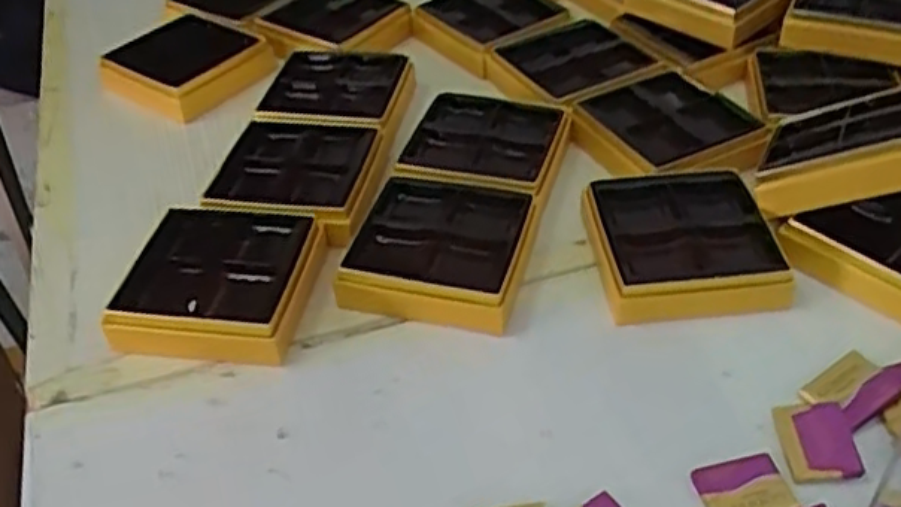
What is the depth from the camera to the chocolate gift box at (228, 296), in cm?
50.0
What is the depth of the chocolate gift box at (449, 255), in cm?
51.2
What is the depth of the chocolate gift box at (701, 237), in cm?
49.6
